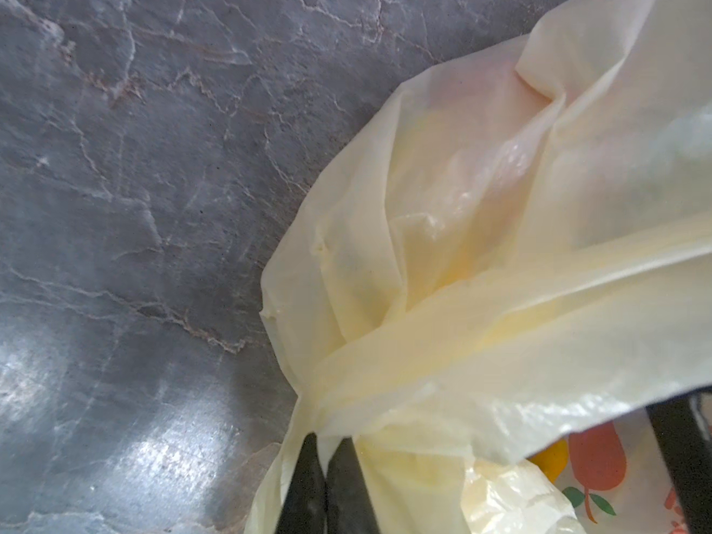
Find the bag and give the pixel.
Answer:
[540, 223]

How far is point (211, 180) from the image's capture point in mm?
111

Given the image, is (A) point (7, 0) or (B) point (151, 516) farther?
(B) point (151, 516)

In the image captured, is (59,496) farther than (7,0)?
Yes

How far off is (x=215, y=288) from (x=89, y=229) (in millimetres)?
39

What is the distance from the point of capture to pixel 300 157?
0.12 meters

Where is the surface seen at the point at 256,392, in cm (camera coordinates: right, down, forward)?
(-3.5, 4.1, 12.8)

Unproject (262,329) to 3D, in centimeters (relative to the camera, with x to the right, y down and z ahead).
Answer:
(-3.3, 2.0, 12.6)

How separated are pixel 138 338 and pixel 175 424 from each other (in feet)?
0.10

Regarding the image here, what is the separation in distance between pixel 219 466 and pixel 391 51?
6.02 inches

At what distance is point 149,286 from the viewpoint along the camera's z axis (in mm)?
106

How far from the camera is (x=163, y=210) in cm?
10.5

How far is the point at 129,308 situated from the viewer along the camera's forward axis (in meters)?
0.10

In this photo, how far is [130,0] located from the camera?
9.4cm

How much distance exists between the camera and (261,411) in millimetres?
129

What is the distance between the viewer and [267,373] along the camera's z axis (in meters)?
0.13

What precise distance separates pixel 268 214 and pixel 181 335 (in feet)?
0.15
